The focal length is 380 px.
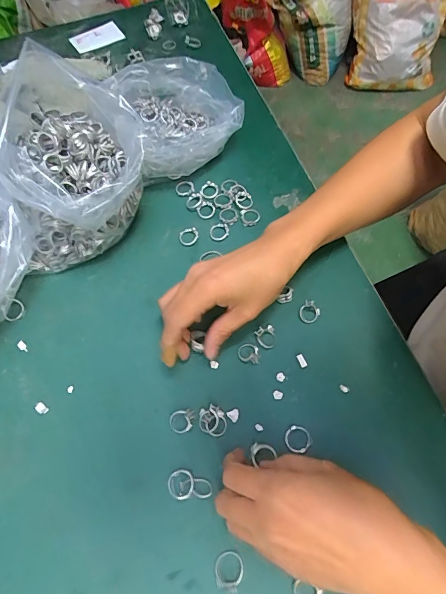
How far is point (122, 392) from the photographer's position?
0.343 meters

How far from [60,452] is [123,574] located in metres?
0.101

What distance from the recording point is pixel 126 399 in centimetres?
34.1

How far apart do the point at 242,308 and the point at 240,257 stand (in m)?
0.041

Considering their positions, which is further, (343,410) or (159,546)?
(343,410)

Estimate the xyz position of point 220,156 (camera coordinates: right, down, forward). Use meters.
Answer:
(-0.003, -0.166, 0.443)

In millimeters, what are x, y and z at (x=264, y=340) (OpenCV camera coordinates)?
(38, 39, 350)

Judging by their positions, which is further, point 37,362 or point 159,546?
point 37,362

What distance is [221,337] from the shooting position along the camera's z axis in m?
0.325

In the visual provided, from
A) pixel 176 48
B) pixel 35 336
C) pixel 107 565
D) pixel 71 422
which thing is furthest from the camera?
pixel 176 48

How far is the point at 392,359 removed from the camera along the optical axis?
1.107 ft

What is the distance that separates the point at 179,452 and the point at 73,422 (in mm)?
95

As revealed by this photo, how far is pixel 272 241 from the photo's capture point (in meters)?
0.314

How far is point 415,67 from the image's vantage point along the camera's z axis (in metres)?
1.488

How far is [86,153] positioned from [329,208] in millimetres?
225

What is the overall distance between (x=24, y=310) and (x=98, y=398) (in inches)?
4.77

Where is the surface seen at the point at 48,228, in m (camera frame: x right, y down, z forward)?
(-0.166, -0.066, 0.364)

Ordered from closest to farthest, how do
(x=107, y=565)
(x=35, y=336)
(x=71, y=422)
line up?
(x=107, y=565), (x=71, y=422), (x=35, y=336)

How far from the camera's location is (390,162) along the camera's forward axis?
0.346 m

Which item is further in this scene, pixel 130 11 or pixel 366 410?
pixel 130 11

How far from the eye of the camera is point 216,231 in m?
0.405

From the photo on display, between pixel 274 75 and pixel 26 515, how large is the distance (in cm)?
177.5

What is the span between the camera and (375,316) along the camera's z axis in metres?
0.355
